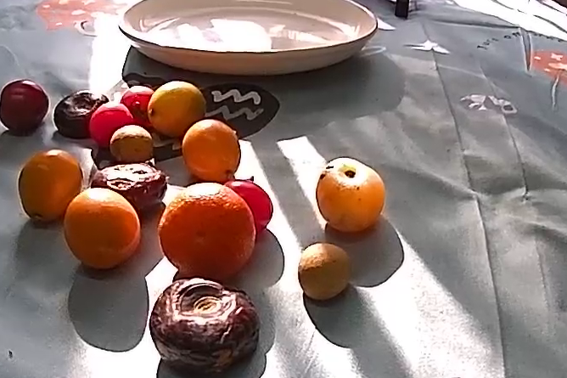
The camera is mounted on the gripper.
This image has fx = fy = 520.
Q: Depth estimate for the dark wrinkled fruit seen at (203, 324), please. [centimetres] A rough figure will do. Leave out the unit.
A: 20
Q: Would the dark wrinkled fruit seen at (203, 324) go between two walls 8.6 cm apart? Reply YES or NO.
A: YES
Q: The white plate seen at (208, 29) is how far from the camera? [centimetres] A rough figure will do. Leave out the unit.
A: 53
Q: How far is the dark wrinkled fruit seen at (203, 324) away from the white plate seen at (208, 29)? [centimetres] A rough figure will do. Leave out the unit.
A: 42
